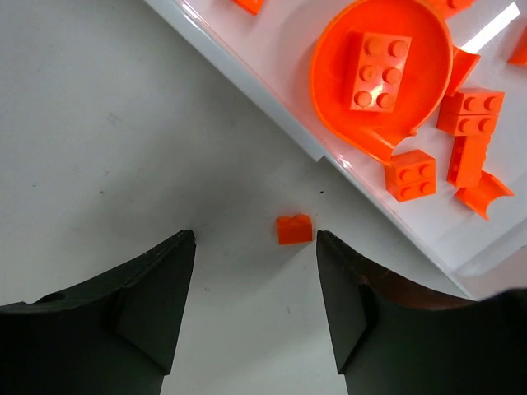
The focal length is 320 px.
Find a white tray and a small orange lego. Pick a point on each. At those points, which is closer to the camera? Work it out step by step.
White tray: at (262, 51), depth ≈ 11.6 cm
Small orange lego: at (293, 230), depth ≈ 14.7 cm
Compare the depths: 11.6 < 14.7
Answer: white tray
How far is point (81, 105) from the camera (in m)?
0.124
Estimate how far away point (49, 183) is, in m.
0.136
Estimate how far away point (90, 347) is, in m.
0.064
